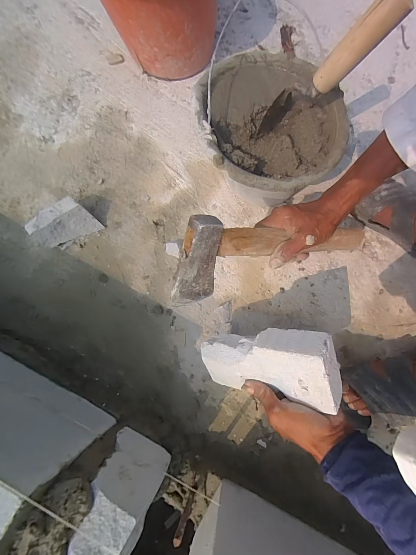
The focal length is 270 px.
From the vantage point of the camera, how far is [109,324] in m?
0.545

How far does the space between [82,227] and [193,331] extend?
0.990ft

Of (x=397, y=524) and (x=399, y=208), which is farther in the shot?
(x=399, y=208)

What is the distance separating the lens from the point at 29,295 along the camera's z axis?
0.567 metres

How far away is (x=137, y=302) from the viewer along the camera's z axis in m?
0.542

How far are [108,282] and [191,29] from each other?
0.520 m

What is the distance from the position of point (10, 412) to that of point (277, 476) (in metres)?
0.408

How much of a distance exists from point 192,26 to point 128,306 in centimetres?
55.6

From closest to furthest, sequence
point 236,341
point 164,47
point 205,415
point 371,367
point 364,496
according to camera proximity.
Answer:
1. point 364,496
2. point 236,341
3. point 371,367
4. point 205,415
5. point 164,47

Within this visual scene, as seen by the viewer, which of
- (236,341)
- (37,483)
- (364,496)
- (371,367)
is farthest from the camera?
(371,367)

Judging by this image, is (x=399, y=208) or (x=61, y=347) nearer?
(x=399, y=208)

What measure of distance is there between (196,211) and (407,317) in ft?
1.559

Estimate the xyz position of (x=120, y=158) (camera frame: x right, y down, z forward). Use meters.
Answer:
(-0.181, -0.264, 0.608)

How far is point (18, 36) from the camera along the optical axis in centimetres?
71.4

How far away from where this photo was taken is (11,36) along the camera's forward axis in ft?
2.350

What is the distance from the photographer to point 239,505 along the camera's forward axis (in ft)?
1.260

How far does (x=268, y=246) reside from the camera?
1.106 feet

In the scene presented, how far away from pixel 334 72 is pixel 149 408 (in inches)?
22.85

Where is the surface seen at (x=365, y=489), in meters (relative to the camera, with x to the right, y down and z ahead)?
(0.168, 0.221, 0.267)

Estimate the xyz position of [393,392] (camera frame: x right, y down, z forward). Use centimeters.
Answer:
(31.2, 18.9, 40.9)

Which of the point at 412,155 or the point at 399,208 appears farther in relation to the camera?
the point at 399,208

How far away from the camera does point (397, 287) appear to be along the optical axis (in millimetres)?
487

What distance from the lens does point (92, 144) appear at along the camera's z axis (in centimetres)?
62.3
